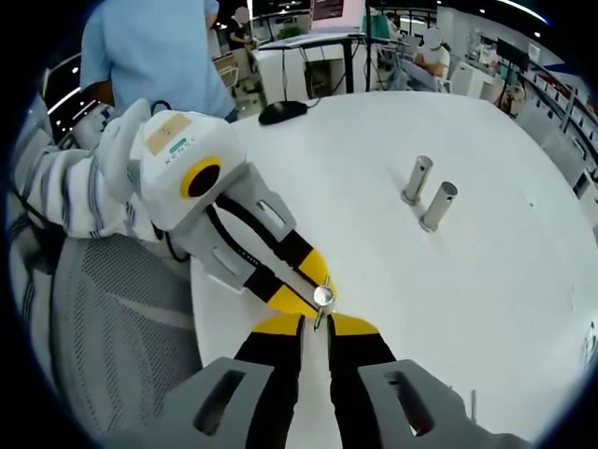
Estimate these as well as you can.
Seen from the camera, point column 376, row 231 lies at a depth of 21.1 cm.
Point column 436, row 159 and point column 383, row 109 are 19.1 cm apart.
Of the two, point column 289, row 271 and point column 313, row 266, the farther is point column 289, row 271.
